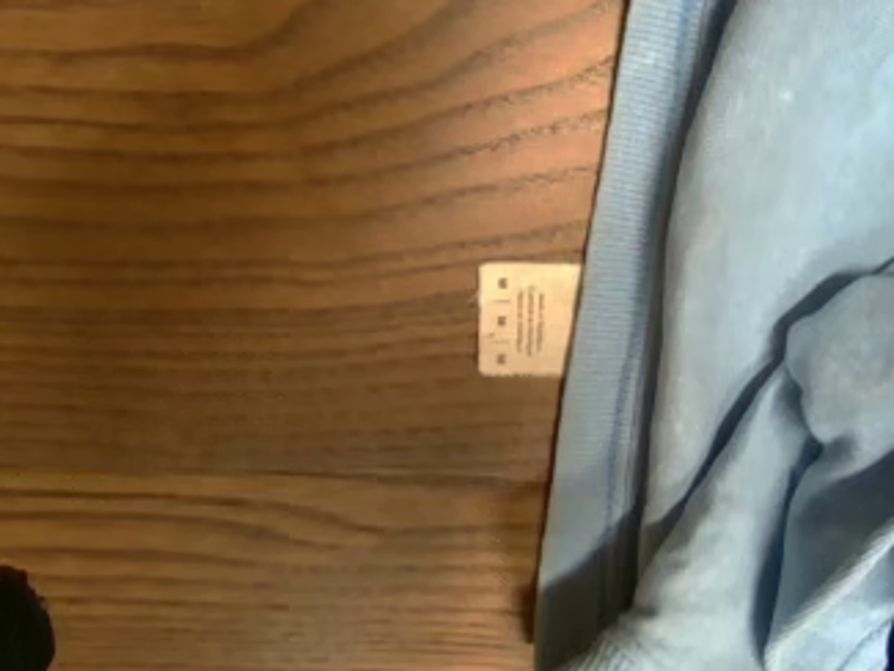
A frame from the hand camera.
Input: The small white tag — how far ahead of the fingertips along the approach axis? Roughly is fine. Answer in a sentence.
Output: That'd be 11 cm.
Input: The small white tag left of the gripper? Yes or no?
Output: no
